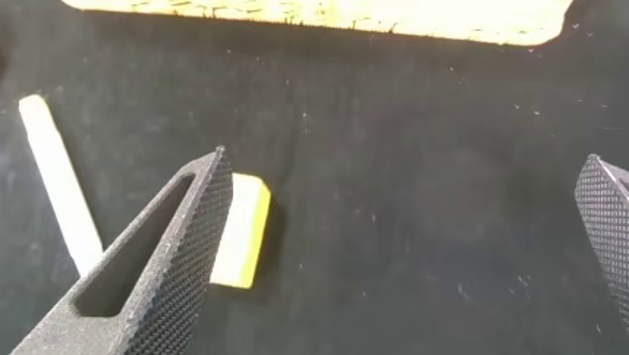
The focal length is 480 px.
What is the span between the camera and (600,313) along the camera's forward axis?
0.287 metres

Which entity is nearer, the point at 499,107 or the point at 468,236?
the point at 468,236

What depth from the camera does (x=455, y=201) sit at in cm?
32.0

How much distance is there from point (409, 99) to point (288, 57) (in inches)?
3.83

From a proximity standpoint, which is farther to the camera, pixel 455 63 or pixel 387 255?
pixel 455 63

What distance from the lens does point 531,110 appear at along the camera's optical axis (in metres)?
0.333

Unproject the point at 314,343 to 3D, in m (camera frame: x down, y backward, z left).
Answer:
(0.106, -0.302, 0.000)

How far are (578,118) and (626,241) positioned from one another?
0.879 feet

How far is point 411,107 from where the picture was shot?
34.4cm

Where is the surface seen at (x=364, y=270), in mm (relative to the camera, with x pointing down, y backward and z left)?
(62, -313, -33)

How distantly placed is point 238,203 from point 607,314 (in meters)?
0.248

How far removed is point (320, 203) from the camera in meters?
0.330

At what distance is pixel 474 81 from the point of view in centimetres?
34.5

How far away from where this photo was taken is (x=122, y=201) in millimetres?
347

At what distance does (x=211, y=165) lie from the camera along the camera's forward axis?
11.9 centimetres

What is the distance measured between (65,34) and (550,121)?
1.232ft
